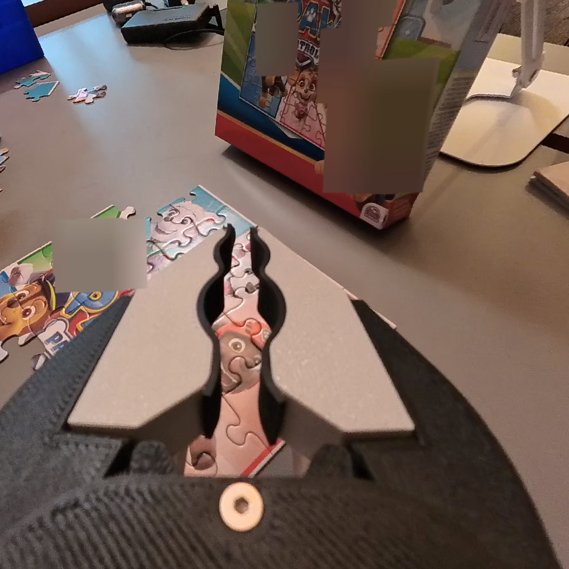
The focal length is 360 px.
### Is pixel (373,211) at less than 10 centimeters from the camera?
No

### Nearer to camera: pixel (297,510), or pixel (457,230)?
Pixel (297,510)

### Ranking pixel (356,210) and pixel (429,409) by distance from the camera, which comes out farther?
Pixel (356,210)

### How far does pixel (503,129) lie from the point of view of this shot in centimeters?
Roughly 31.1 centimeters

### Is pixel (7,96) more distant from the camera than 96 centimeters?
No

### Say how far pixel (429,409) is from pixel (457,230). (Unit: centimeters)
Roughly 21.2 centimeters

